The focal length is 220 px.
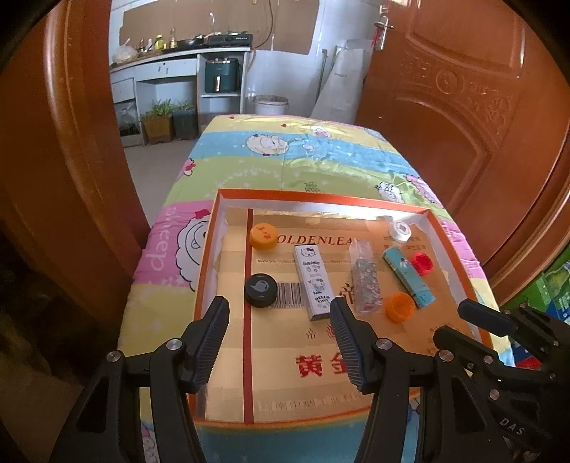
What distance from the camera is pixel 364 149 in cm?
45.6

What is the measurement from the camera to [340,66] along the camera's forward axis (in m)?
1.078

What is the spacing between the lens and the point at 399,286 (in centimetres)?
21.7

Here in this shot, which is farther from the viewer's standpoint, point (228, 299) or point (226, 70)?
point (226, 70)

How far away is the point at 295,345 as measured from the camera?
0.165 meters

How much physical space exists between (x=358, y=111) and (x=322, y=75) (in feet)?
3.578

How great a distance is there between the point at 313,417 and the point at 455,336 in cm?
11.1

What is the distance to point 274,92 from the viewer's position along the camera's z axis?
1.638 m

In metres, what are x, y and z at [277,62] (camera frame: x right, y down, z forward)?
(-0.035, -1.583, 1.430)

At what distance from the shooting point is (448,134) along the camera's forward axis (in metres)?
0.486

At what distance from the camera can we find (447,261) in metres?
0.235

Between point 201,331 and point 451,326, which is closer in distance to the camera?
point 201,331

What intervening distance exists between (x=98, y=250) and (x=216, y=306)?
0.454 ft

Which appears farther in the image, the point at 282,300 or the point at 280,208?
the point at 280,208

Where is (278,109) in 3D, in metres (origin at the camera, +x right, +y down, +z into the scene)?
(-0.025, -1.029, 1.465)

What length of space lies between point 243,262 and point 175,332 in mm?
95

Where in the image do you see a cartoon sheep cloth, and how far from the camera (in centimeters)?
(321, 157), 39.0 centimeters

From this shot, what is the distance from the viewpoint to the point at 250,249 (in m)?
0.229
